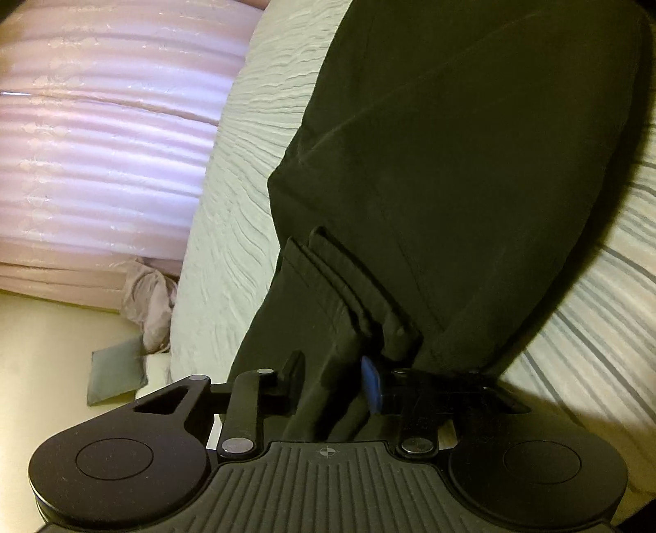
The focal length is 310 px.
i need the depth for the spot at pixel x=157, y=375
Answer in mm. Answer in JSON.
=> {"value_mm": 1342}
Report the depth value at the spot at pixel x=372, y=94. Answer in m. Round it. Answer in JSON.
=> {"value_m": 0.15}
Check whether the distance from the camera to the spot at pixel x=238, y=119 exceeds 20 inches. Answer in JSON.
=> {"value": true}
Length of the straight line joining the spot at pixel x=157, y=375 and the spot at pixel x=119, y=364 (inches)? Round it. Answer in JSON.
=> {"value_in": 10}
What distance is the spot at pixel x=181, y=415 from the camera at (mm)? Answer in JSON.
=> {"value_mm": 64}
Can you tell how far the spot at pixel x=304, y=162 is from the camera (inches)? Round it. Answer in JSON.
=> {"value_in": 7}
